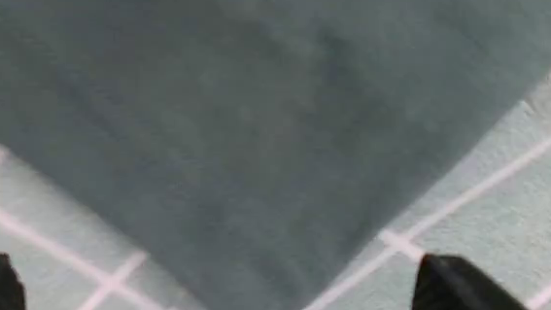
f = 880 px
Q1. Distance between the surface at (456, 224) and the surface at (215, 176) please
A1. Approx. 5.3 cm

Q2. What's the z-distance of the surface at (147, 220) from the camera?
A2. Approx. 17.6 cm

Q3. I'd like the distance from the camera to the surface at (531, 58).
A3. Approx. 17.1 cm

Q4. How far from the camera would you say the surface at (456, 224) is?
A4. Approx. 18.9 cm

Q5. What depth does the camera see the surface at (215, 176) at?
A5. Approx. 17.3 cm

